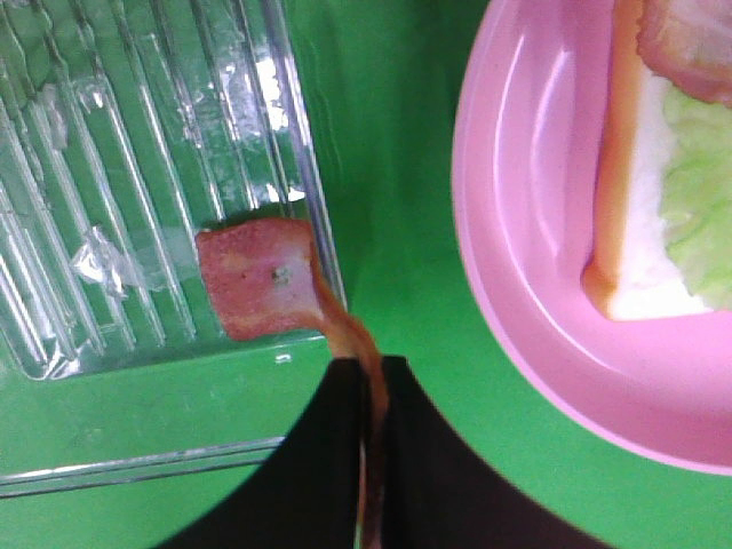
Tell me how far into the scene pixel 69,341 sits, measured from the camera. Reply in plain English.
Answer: The z-distance from the camera to pixel 69,341 is 20.0 cm.
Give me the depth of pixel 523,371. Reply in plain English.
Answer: Pixel 523,371 appears at a camera distance of 16.7 cm.
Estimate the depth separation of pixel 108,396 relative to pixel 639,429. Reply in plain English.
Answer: Subtracting the depth of pixel 639,429 from that of pixel 108,396 gives 2.9 cm.
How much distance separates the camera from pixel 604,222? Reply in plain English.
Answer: Pixel 604,222 is at a depth of 16.8 cm.
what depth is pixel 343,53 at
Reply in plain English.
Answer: From the viewpoint of this photo, pixel 343,53 is 16.3 cm away.
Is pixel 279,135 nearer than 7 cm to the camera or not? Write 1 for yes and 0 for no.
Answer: 0
